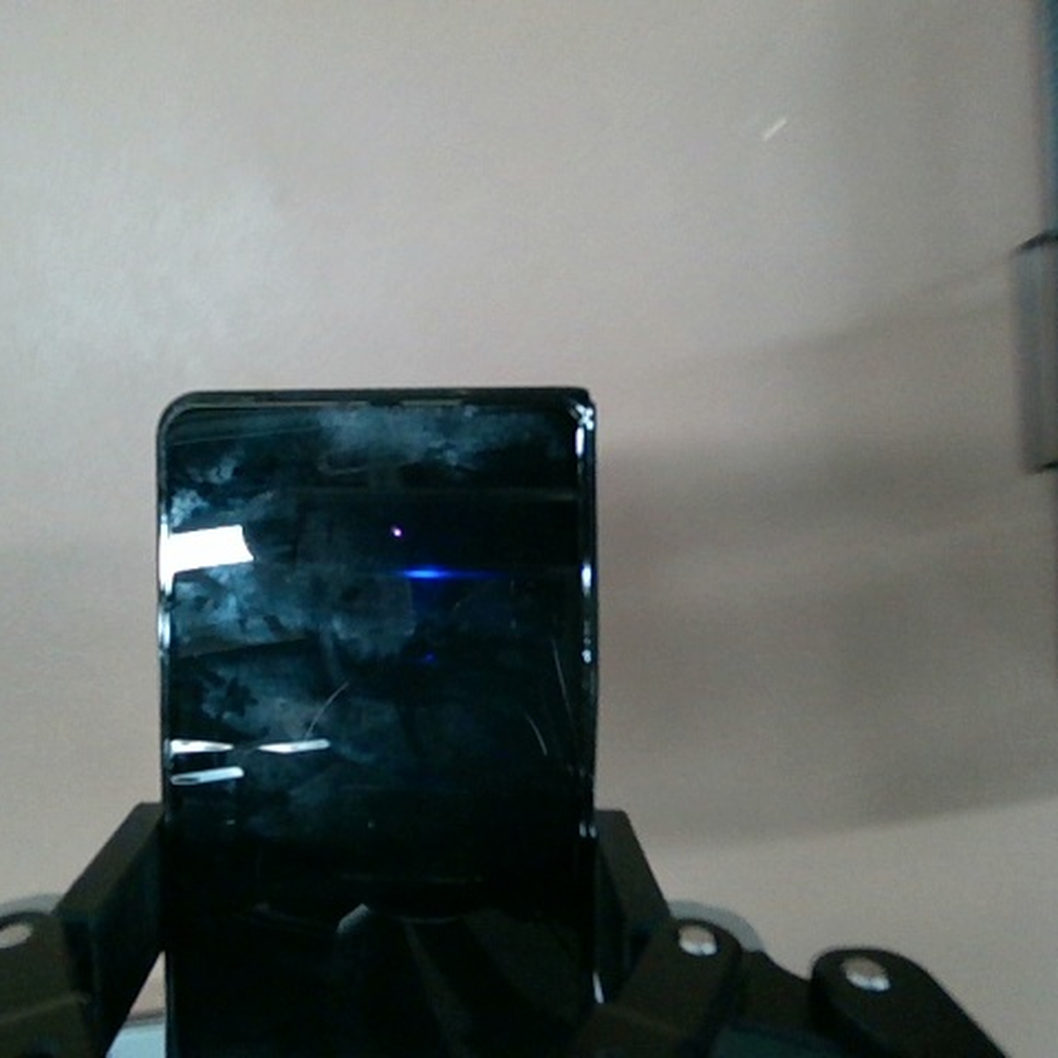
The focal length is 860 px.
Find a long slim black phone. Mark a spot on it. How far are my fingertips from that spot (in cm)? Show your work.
Where the fingertips would meet: pixel (388, 843), depth ≈ 16.4 cm
Long slim black phone: pixel (378, 552), depth ≈ 14.3 cm
Ahead = object depth - fingertip depth = 14.3 - 16.4 = -2.1 cm
Right of the fingertips ≈ 0.0 cm
Down from the fingertips ≈ -5.6 cm
Straight-line distance = √(ahead² + right² + down²) = √((-2.1)² + 0.0² + (-5.6)²) = 6.0 cm
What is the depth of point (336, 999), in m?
0.143
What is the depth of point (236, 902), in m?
0.144
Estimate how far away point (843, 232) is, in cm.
31.5
